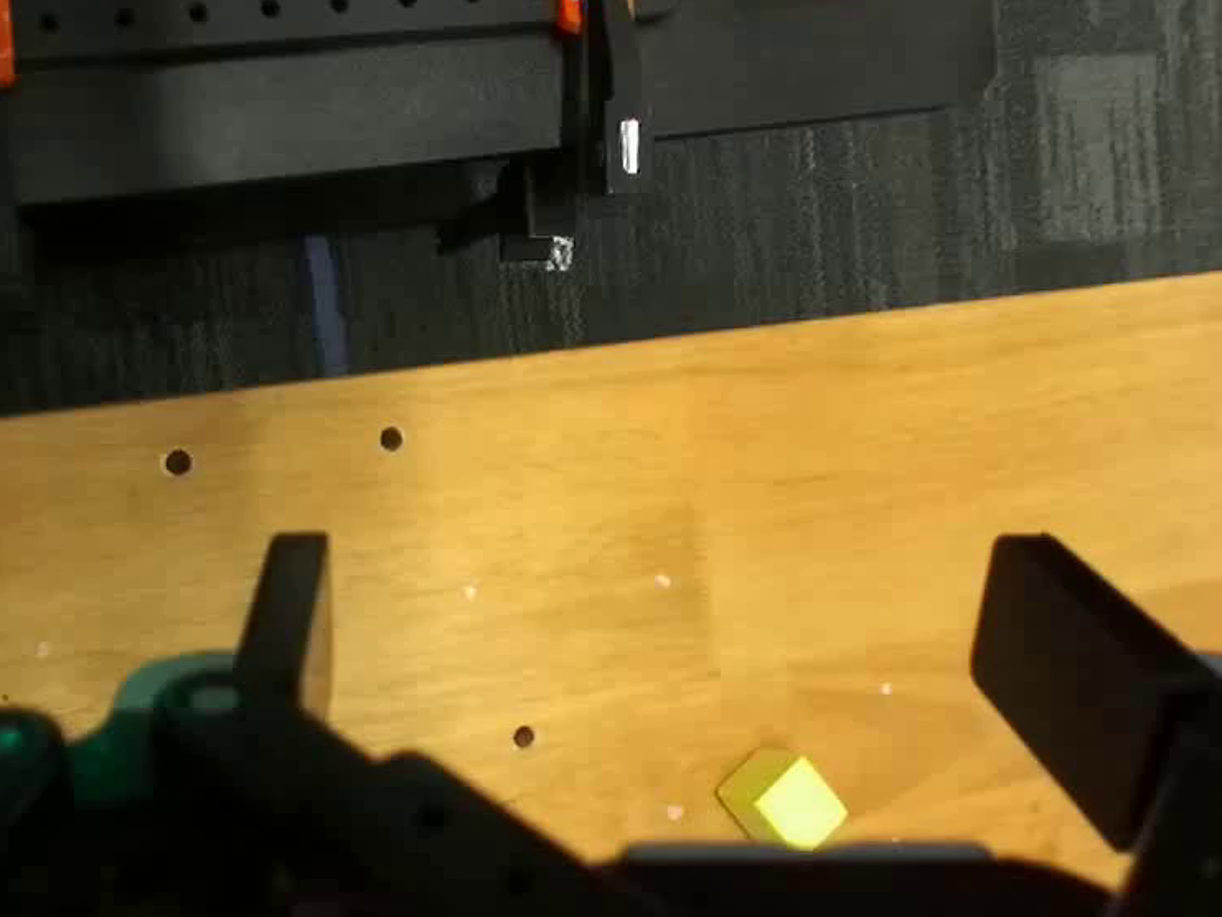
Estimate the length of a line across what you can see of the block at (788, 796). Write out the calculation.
Actual size ≈ 4.0 cm
Edge pixels: (746, 832), (818, 772)
Size in the image = sqrt((818 - 746)^2 + (832 - 772)^2) = 94 px
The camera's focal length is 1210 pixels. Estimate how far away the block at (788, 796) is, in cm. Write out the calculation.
Distance = focal length * actual size / size in the image = 1210 * 4.0 / 94 = 51.5 cm
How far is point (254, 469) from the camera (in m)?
0.48
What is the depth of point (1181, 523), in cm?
58.4
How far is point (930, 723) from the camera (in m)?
0.55
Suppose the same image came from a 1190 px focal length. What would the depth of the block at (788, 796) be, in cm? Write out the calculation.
Distance = focal length * actual size / size in the image = 1190 * 4.0 / 94 = 50.6 cm
